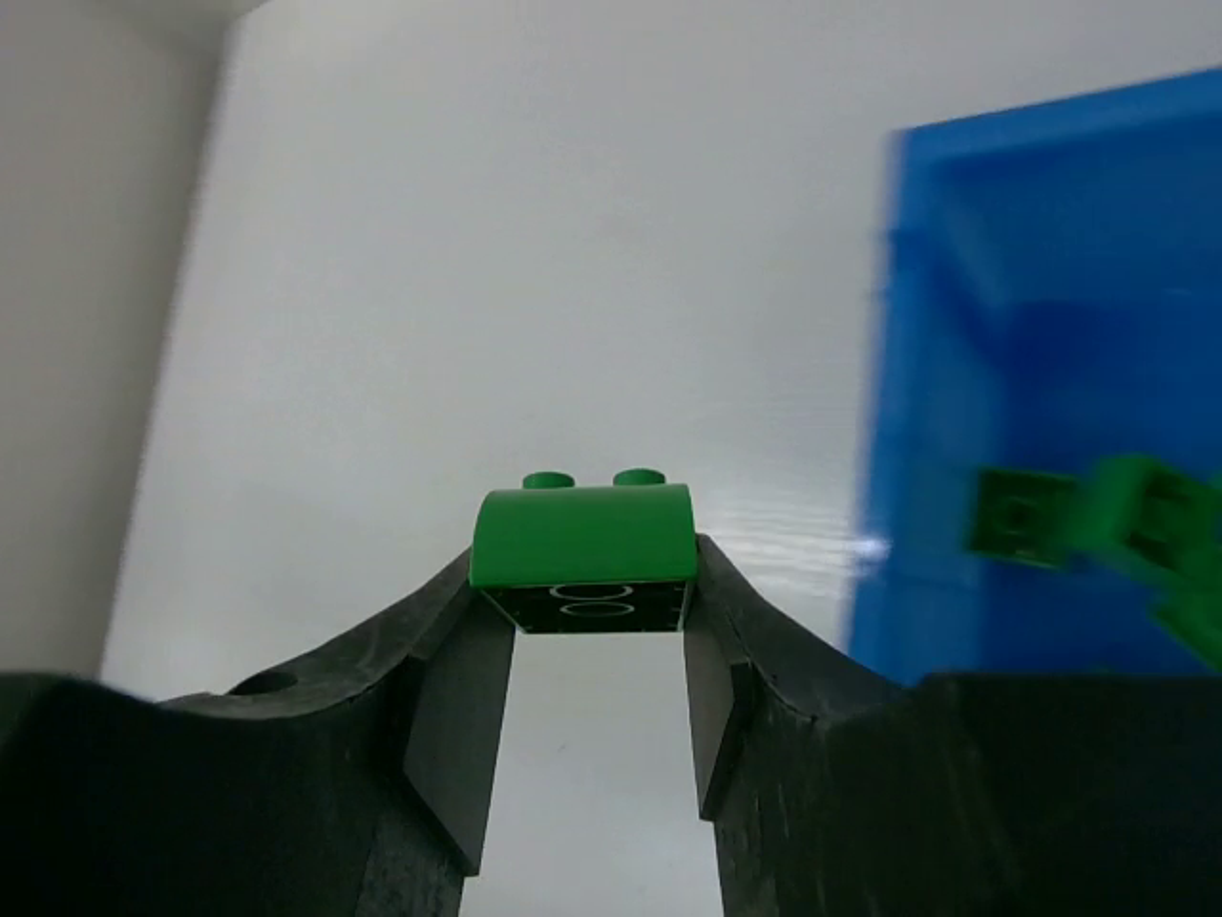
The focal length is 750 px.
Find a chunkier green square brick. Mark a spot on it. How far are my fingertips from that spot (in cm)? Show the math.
Where the fingertips would meet: at (598, 549), depth ≈ 14.9 cm
Chunkier green square brick: at (1024, 507), depth ≈ 25.2 cm
Ahead = object depth - fingertip depth = 25.2 - 14.9 = 10.3 cm
Right of the fingertips ≈ 14.0 cm
Down from the fingertips ≈ -0.1 cm
Straight-line distance = sqrt(ahead^2 + right^2 + down^2) = sqrt(10.3^2 + 14.0^2 + (-0.1)^2) = 17.4 cm
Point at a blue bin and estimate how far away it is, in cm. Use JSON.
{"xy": [1051, 335], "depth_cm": 27.3}
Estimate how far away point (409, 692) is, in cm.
7.7
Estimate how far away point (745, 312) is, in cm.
35.2
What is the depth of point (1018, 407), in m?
0.276
